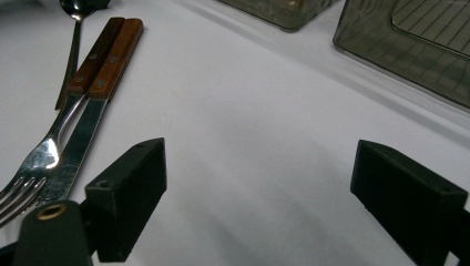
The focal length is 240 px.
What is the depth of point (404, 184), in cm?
7.0
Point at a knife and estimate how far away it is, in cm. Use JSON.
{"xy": [54, 192], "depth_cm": 13.1}
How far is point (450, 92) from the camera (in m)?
0.155
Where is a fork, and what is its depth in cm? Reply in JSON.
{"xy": [18, 194], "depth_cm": 13.0}
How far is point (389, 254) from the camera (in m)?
0.108
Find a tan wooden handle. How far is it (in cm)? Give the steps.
Position in the image: (106, 80)
Opposite edges: (109, 55), (127, 64)
Span in the image = sqrt((127 - 109)^2 + (64 - 55)^2) = 20 px
Real span: about 1.5 cm
Depth = focal length * real span / span in the image = 240 * 1.5 / 20 = 18.0 cm
